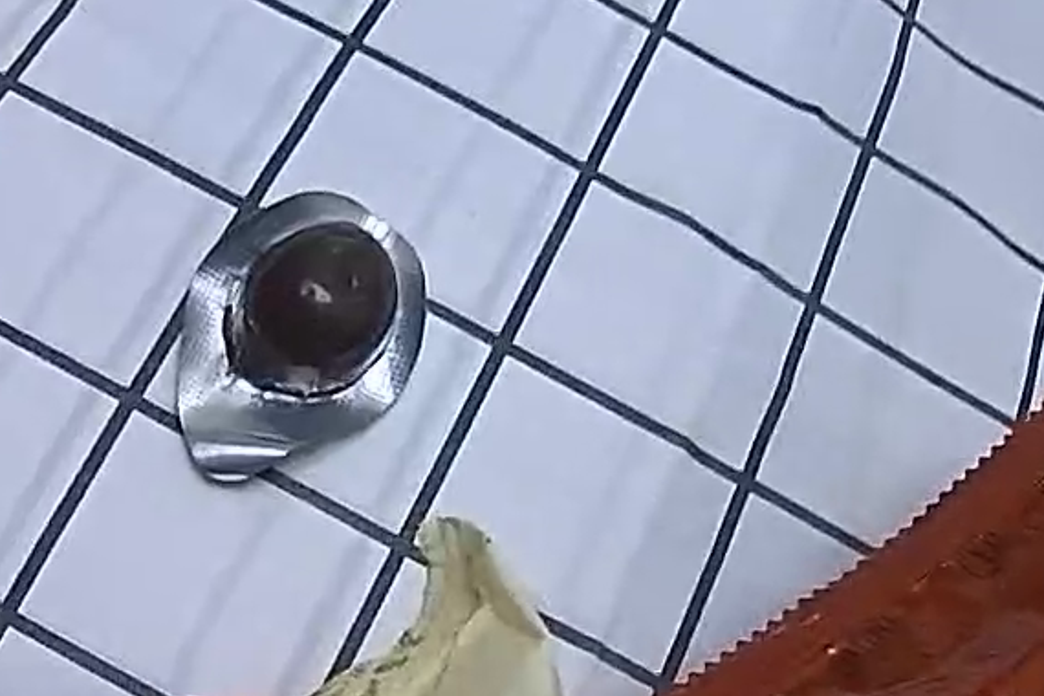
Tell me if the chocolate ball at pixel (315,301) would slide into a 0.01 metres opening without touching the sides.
no
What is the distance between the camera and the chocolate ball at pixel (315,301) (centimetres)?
Approximately 20.6 centimetres.
